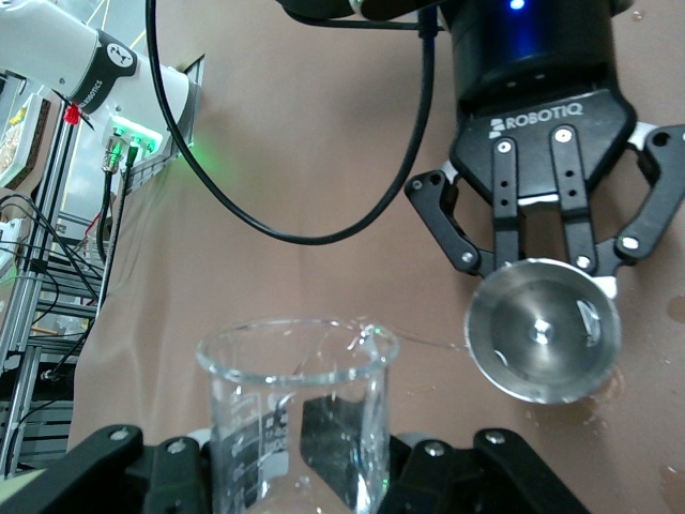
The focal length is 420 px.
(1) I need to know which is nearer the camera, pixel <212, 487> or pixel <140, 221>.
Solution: pixel <212, 487>
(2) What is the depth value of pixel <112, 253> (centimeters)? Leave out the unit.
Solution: 70.1
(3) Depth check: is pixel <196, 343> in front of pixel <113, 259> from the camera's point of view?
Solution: yes
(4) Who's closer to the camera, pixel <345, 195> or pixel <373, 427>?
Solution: pixel <373, 427>
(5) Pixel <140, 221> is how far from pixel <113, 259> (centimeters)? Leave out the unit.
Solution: 9.0
